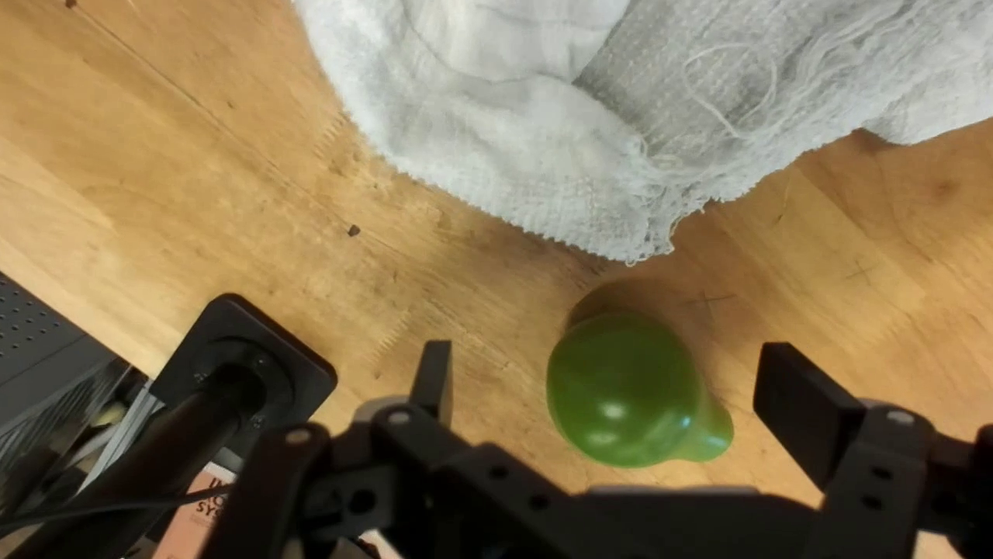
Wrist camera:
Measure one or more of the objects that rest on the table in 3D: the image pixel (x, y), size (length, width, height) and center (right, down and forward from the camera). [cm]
1. green pear: [622, 389], [8.8, 4.9, 6.7], [6.6, 4.3, 23.8] cm

